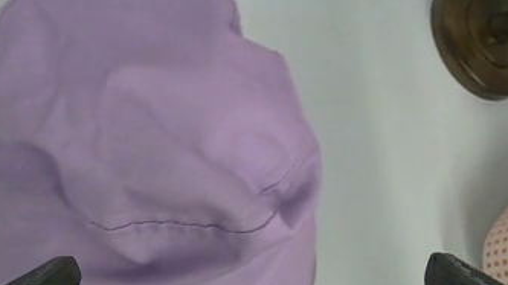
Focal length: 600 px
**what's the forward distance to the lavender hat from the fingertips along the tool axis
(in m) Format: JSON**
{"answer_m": 0.054}

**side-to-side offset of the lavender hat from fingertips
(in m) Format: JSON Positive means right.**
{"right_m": -0.048}

